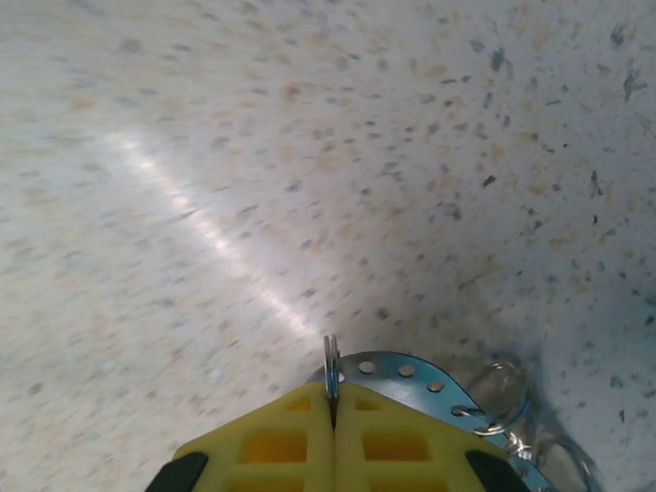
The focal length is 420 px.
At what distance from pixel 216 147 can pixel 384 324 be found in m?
0.07

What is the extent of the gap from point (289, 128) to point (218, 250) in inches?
1.70

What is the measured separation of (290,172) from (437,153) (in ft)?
0.13

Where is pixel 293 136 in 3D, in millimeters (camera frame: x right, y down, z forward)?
(-9, -30, 114)

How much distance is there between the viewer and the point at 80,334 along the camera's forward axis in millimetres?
147

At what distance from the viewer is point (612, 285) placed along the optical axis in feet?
0.37

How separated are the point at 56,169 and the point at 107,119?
25 millimetres

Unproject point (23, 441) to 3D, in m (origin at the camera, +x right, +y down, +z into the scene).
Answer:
(-0.124, 0.080, 0.167)

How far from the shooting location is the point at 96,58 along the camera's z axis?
0.384 ft

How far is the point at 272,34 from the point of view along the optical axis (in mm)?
108

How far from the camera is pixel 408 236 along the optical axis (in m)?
0.12

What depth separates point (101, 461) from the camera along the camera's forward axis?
6.44 inches

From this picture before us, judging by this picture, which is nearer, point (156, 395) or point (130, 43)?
point (130, 43)

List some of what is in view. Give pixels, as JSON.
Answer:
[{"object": "keyring", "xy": [413, 377]}]

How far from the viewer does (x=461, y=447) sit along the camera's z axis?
6.3cm

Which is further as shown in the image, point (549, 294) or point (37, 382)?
point (37, 382)

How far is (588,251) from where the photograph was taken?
11.0 centimetres

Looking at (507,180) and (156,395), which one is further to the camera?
(156,395)
